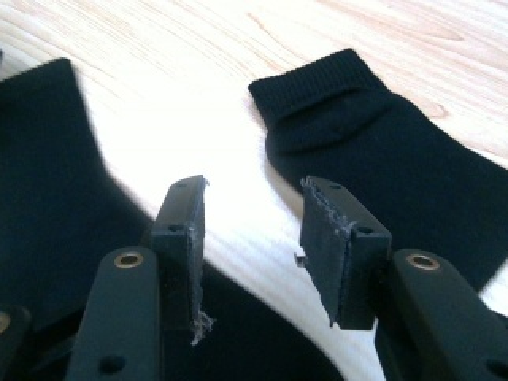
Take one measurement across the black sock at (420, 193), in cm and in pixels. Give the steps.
True size ≈ 13.7 cm
Edges: (270, 78), (506, 258)
Size in pixels = √((506 − 270)² + (258 − 78)²) = 297 px
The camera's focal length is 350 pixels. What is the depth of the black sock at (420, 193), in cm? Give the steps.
Distance = focal length × true size ÷ size in pixels = 350 × 13.7 ÷ 297 = 16.1 cm
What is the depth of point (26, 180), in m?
0.176
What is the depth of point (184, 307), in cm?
8.0
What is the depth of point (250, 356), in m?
0.136
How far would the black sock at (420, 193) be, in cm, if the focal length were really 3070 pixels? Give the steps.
Distance = focal length × true size ÷ size in pixels = 3070 × 13.7 ÷ 297 = 141.6 cm
